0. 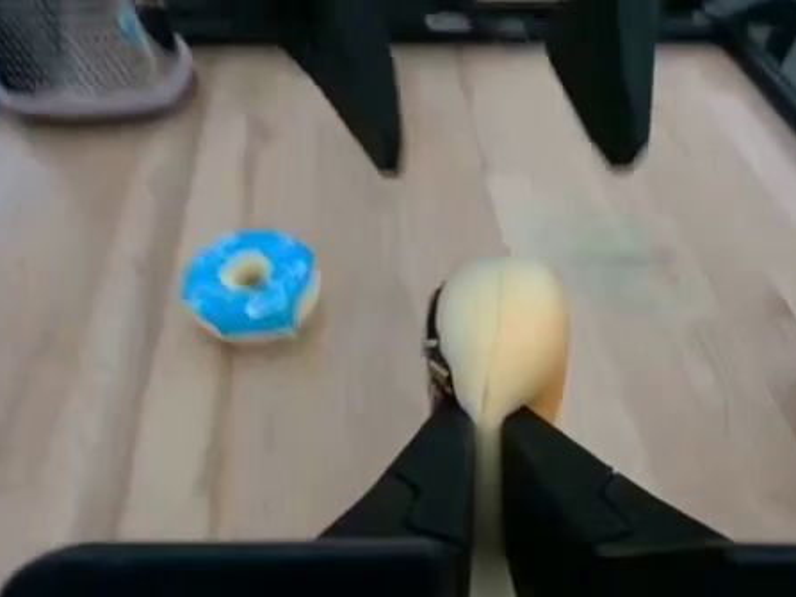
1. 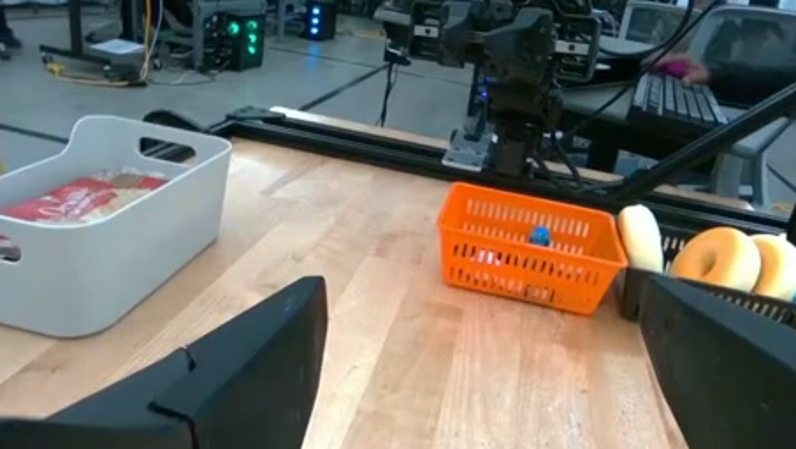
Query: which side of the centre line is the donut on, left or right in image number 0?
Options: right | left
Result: left
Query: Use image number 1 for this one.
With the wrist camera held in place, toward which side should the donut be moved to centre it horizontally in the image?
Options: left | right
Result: left
